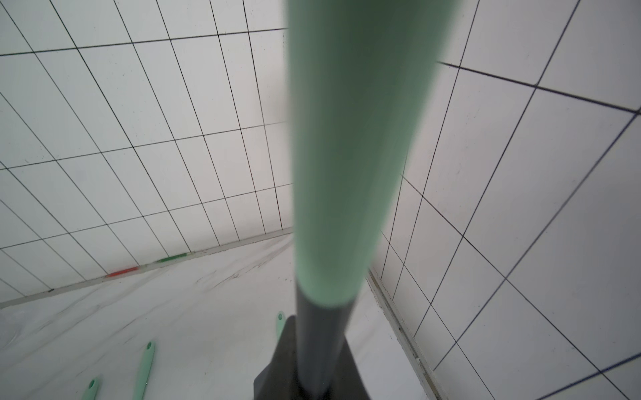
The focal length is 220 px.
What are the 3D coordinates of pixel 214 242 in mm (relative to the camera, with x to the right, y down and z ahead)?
(-278, 114, 639)

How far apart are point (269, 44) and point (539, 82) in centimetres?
39.8

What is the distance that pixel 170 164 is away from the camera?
0.49 metres

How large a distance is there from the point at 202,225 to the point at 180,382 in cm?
31.6

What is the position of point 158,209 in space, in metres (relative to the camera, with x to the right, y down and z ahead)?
(-0.369, 0.021, 0.539)

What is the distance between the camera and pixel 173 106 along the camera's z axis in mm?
430

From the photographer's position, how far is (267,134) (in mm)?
510

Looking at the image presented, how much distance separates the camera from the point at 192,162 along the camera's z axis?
1.640 feet

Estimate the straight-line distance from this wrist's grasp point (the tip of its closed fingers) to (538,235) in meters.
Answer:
0.23

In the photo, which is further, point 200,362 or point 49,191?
point 49,191

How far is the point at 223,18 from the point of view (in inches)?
14.90

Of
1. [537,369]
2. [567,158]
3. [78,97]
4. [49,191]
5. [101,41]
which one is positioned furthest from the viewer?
[49,191]

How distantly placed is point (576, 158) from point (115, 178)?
68.5cm

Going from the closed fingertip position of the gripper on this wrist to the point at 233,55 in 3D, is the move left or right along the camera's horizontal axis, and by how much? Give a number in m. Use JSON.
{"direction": "left", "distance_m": 0.144}

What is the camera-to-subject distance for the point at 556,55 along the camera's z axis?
163 mm

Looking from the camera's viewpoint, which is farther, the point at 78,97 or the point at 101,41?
the point at 78,97

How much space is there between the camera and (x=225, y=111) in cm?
46.0

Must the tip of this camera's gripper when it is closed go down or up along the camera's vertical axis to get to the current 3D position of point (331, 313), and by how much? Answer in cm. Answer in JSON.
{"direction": "up", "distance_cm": 3.1}

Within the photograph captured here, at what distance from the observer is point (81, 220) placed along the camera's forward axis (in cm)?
50.3

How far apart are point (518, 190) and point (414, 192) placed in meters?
0.16

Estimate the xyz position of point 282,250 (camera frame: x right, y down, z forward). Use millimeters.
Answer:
(-80, 129, 609)

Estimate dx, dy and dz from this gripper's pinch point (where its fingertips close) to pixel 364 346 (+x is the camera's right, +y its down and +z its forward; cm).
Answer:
(10.0, 21.1, 33.3)

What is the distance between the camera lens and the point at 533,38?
175 millimetres

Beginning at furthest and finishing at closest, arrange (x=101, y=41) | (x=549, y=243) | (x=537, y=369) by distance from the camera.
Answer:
(x=101, y=41), (x=537, y=369), (x=549, y=243)

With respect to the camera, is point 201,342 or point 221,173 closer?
point 201,342

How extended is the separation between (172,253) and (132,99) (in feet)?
1.26

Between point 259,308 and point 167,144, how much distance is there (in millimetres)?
381
